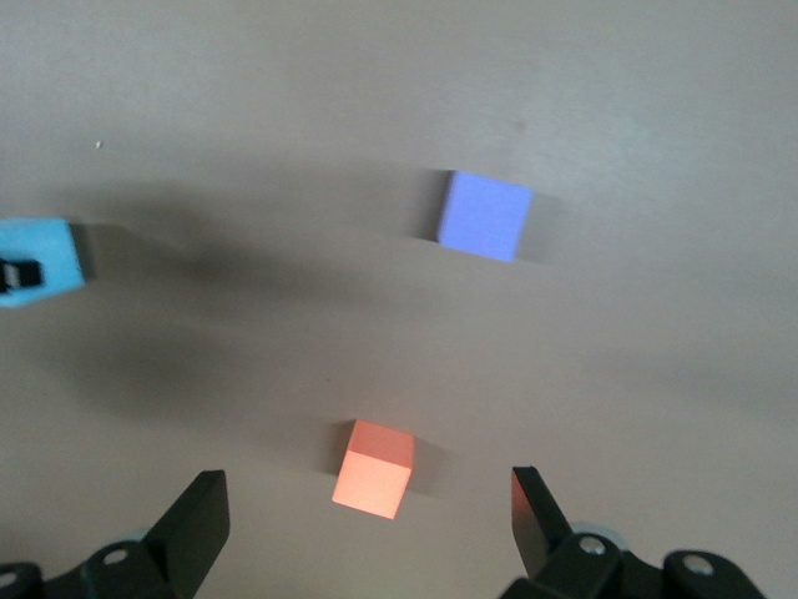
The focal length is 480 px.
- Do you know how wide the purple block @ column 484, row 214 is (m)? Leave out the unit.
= 0.067
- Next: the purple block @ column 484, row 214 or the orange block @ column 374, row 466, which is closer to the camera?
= purple block
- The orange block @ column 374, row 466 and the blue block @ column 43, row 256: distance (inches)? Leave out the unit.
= 13.4
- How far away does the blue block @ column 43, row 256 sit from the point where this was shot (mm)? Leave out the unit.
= 406
